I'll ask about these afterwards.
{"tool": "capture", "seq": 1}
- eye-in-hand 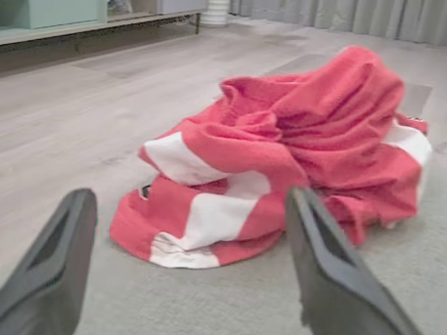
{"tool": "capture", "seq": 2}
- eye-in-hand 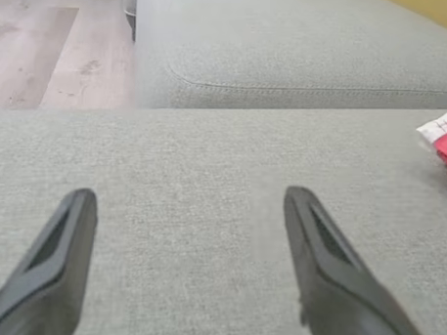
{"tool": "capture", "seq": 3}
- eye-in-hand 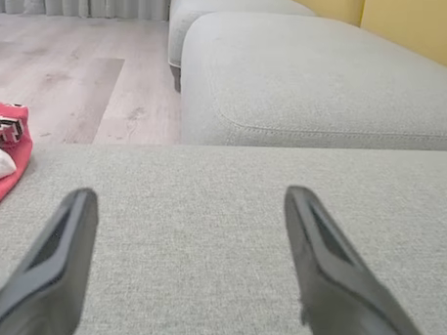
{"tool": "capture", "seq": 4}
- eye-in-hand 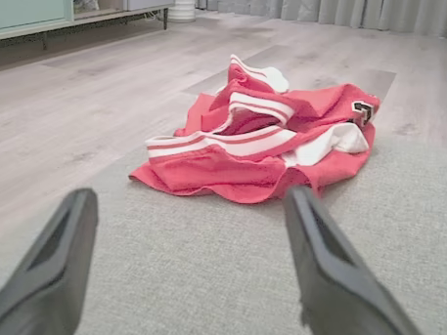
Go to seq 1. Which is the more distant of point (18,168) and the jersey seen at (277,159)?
Point (18,168).

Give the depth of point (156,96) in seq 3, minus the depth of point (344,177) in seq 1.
149.9 cm.

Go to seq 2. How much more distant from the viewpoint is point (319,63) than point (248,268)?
Approximately 40.6 cm.

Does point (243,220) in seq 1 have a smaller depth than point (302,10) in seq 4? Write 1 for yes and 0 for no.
1

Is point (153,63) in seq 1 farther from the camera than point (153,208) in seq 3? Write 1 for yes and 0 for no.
1

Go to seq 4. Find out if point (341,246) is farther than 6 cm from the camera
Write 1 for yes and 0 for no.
1

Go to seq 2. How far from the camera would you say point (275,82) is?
Approximately 60.1 cm.

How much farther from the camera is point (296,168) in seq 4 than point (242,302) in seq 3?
8.0 cm.

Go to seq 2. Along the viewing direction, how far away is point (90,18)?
Approximately 205.8 cm.

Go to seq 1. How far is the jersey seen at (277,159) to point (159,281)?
Approximately 10.6 cm.

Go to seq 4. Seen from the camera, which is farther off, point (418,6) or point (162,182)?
Point (418,6).

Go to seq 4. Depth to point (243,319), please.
Approximately 26.0 cm.

